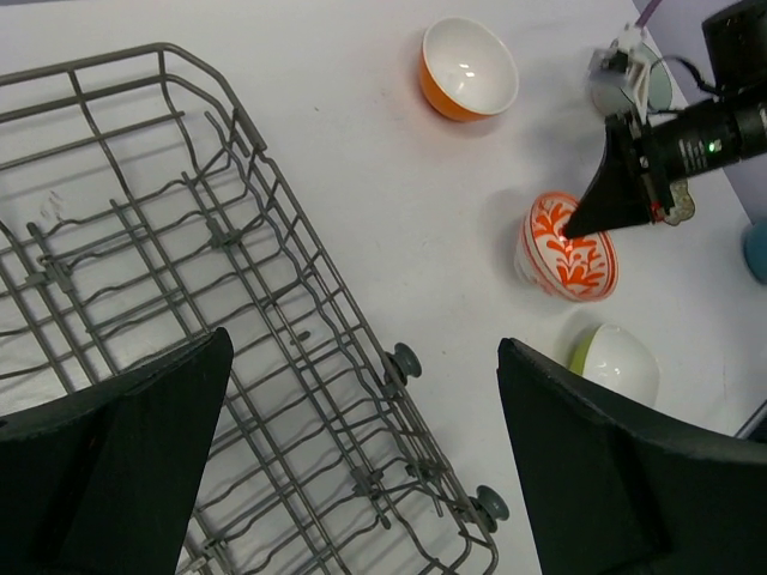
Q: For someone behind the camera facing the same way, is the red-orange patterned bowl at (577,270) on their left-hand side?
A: no
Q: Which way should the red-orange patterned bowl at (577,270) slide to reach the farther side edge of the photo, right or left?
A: left
